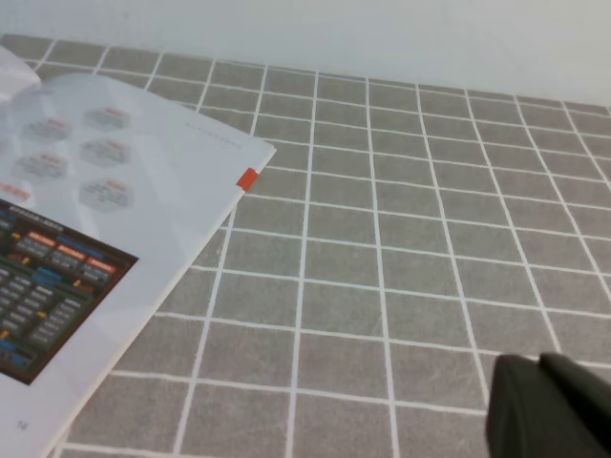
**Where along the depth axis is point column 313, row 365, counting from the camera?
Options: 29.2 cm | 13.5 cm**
29.2 cm

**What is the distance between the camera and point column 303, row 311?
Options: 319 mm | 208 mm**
319 mm

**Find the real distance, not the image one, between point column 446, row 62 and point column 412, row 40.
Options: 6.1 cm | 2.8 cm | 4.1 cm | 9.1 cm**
4.1 cm

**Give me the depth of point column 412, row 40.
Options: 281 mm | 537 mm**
537 mm

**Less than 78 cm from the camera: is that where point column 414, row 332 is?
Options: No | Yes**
Yes

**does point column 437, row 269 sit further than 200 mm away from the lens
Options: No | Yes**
Yes

